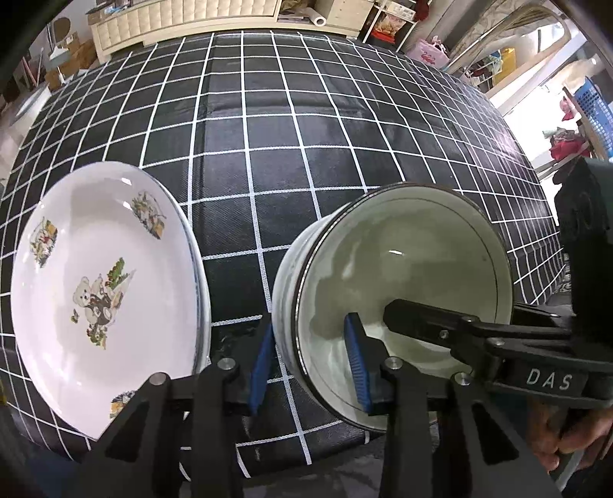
The z-distance from the camera to the point at column 281, row 166 is 6.1 in.
The distance of the point at column 483, row 168 from the point at column 274, row 66 is about 11.4 in.
A straight line from the point at column 281, row 166 to the point at column 442, row 220 would be 4.3 in long.
From the viewpoint of this photo, the point at column 483, row 168 is 9.3 in away.
